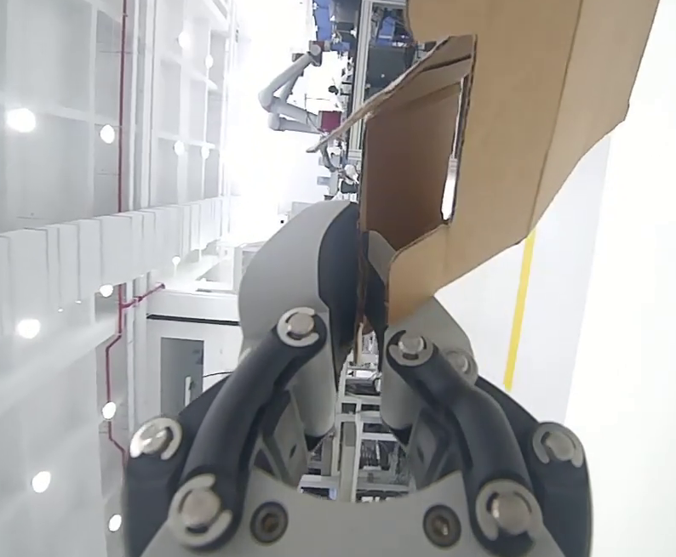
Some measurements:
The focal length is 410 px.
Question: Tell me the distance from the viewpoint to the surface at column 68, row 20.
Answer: 8692 millimeters

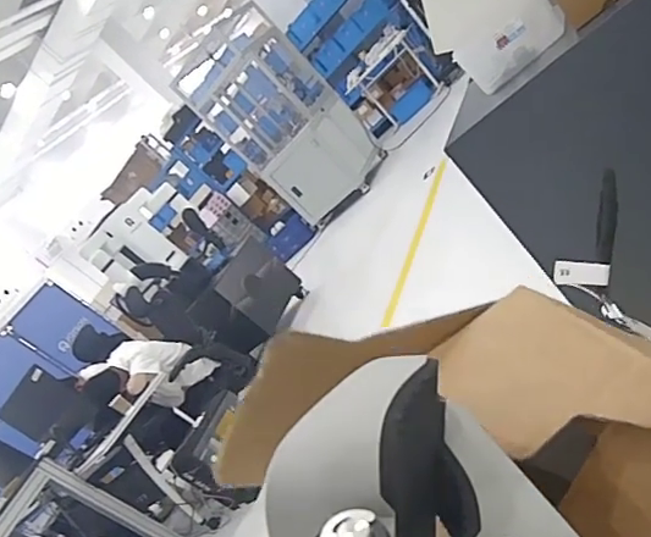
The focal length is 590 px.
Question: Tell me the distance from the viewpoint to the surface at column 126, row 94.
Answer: 8678 millimeters

